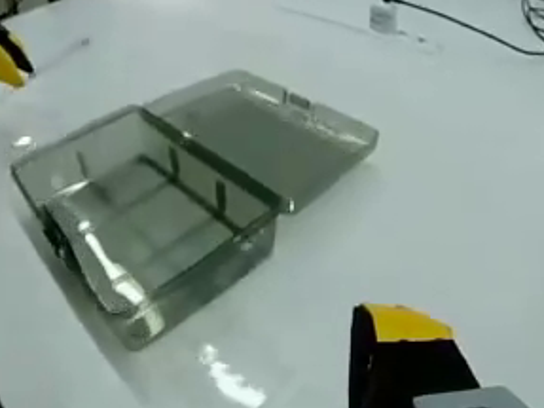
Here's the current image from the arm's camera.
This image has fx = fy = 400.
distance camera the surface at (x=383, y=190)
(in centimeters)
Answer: About 31.0 centimeters from the camera.
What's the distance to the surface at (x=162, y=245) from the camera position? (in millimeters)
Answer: 264 millimeters, roughly.
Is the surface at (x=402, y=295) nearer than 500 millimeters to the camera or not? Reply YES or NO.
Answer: YES.
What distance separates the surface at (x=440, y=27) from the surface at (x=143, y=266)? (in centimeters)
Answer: 57.2 centimeters or so.
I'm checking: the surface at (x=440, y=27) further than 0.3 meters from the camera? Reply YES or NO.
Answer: YES.
